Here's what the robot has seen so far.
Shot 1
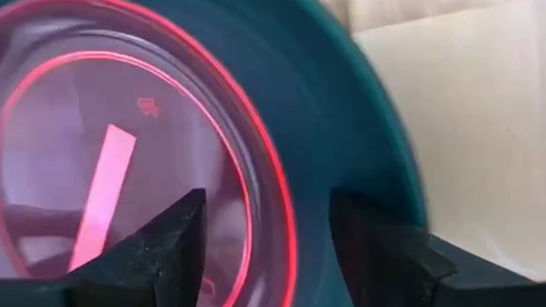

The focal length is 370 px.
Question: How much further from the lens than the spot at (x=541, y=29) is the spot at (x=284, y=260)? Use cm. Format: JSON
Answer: {"answer_cm": 2.1}

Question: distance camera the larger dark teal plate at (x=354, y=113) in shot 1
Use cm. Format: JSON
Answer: {"answer_cm": 10.2}

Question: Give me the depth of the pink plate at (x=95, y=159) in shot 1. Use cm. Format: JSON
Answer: {"answer_cm": 13.2}

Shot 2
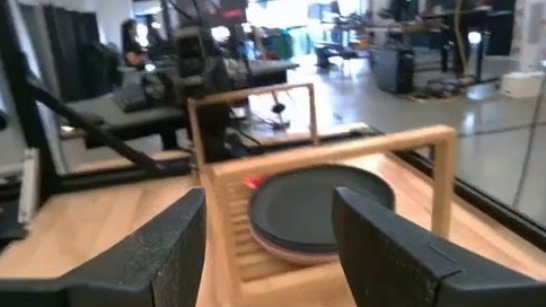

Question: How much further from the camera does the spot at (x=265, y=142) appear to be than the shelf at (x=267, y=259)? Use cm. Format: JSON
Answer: {"answer_cm": 38.0}

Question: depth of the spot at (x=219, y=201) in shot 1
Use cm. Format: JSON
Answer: {"answer_cm": 12.0}

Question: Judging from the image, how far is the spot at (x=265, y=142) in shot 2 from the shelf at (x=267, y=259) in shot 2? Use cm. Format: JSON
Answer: {"answer_cm": 41.3}

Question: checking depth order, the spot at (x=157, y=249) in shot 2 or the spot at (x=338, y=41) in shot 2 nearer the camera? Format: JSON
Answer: {"answer": "spot at (x=157, y=249) in shot 2"}

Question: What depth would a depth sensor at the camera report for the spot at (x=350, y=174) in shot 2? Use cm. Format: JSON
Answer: {"answer_cm": 55.3}

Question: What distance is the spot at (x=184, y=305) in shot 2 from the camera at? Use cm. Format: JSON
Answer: {"answer_cm": 7.9}

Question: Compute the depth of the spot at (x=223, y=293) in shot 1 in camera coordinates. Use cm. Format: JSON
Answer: {"answer_cm": 12.4}

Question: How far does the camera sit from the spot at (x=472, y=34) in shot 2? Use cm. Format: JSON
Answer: {"answer_cm": 508.5}

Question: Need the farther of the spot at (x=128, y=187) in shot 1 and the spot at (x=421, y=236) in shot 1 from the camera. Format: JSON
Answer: {"answer": "spot at (x=128, y=187) in shot 1"}

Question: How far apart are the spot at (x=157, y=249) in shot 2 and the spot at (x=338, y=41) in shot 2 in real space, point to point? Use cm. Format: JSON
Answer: {"answer_cm": 593.1}

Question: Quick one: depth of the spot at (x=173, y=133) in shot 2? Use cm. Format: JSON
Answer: {"answer_cm": 110.5}

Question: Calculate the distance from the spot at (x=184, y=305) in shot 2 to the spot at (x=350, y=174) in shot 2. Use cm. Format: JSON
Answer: {"answer_cm": 49.2}

